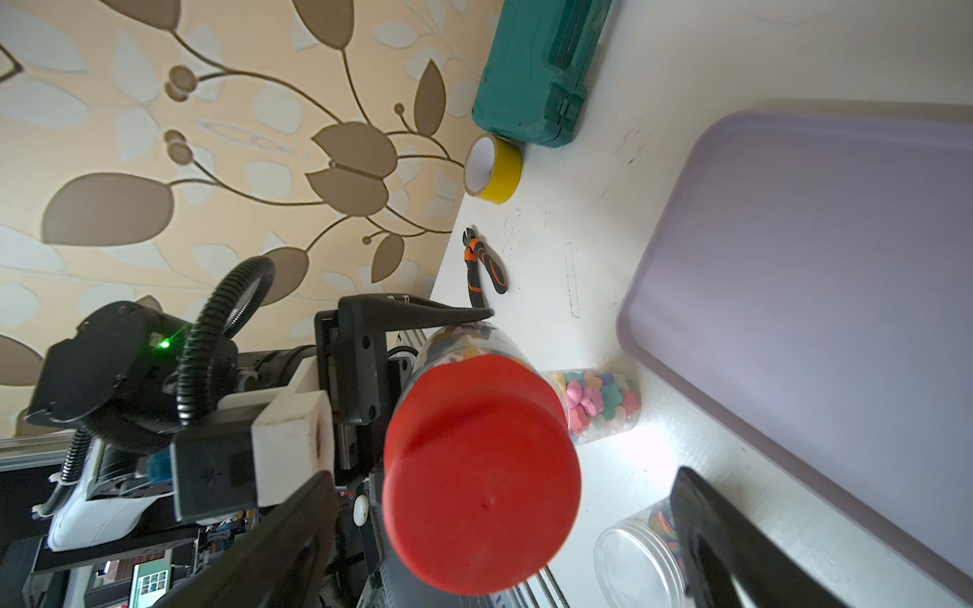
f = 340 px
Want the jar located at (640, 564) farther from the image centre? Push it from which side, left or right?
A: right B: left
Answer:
B
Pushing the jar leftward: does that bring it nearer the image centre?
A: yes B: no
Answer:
A
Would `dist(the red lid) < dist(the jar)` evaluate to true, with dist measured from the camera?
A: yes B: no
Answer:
A
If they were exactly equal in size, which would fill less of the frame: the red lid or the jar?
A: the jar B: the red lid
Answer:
A
